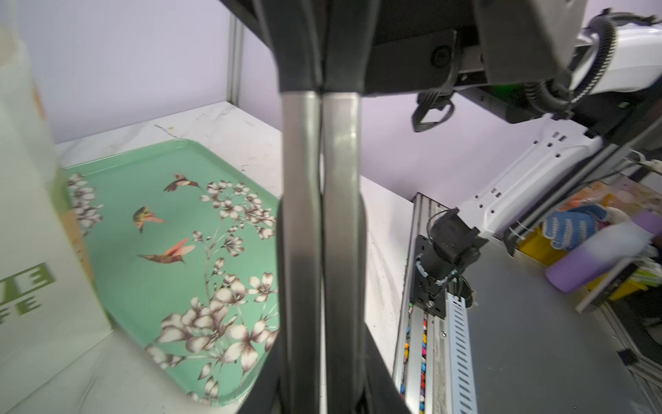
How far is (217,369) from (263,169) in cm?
41.4

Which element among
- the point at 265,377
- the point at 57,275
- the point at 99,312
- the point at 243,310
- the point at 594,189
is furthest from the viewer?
the point at 594,189

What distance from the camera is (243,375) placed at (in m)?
0.283

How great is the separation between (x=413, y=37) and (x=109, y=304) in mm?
397

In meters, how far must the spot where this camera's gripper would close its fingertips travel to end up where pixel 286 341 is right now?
0.039

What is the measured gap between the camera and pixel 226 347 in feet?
0.972

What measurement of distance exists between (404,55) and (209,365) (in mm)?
345

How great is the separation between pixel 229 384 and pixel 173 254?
19.4cm

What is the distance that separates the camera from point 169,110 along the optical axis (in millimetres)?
653

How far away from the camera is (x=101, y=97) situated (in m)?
0.496

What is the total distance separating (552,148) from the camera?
0.340 metres

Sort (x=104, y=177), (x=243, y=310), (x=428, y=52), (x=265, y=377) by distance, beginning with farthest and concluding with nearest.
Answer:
(x=104, y=177) > (x=243, y=310) > (x=428, y=52) > (x=265, y=377)

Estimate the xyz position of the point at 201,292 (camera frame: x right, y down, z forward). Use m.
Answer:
(-0.176, 0.118, 0.333)

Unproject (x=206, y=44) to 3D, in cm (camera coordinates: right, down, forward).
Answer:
(-34.2, -42.8, 67.2)

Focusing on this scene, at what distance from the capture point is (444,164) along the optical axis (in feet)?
2.327

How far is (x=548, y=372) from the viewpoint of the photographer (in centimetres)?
43.3

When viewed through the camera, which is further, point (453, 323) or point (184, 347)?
point (453, 323)

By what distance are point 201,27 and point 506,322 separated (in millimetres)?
999

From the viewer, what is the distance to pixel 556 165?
33.7 cm

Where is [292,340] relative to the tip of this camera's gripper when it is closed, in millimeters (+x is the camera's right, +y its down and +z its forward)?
(-7, -18, -34)

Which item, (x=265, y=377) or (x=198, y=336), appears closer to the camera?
(x=265, y=377)

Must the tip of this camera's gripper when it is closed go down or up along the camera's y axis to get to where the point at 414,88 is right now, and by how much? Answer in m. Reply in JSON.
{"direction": "up", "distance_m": 0.098}

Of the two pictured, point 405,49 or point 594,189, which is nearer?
point 405,49

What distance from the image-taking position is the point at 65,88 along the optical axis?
43.8 cm

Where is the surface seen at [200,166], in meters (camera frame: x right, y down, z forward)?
(-0.278, -0.079, 0.522)

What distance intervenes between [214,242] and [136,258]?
0.343 ft

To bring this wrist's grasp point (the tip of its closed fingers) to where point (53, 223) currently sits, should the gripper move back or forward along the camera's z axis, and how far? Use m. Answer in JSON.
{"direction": "forward", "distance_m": 0.081}
